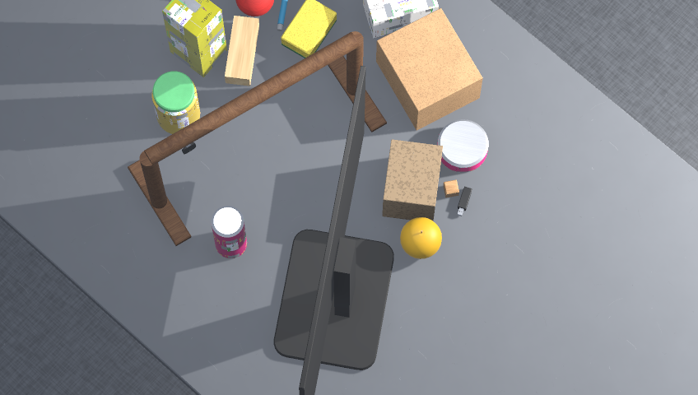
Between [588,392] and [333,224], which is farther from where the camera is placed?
[588,392]

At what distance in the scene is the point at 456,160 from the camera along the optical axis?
3.89 meters

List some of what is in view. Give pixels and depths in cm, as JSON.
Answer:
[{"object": "monitor", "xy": [341, 281], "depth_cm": 362.8}, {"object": "cube", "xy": [451, 188], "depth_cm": 388.5}]

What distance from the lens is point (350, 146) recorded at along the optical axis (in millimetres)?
3467

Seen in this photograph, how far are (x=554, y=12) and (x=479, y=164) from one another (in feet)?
3.55

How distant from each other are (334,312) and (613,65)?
4.229 feet

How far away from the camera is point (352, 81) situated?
3881mm

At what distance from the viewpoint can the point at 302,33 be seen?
395.5cm

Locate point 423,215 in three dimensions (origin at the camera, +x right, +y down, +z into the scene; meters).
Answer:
(0.123, 0.029, 3.855)

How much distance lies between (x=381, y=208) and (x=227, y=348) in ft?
1.14

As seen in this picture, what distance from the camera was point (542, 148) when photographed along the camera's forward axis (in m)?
3.93

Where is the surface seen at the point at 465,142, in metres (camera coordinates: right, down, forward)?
(0.194, -0.091, 3.896)

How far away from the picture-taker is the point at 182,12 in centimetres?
379.8

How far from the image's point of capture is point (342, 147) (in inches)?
154.72

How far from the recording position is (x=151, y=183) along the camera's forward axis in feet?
12.32

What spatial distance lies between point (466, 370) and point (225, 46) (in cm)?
68.6

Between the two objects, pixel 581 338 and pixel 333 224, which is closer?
pixel 333 224
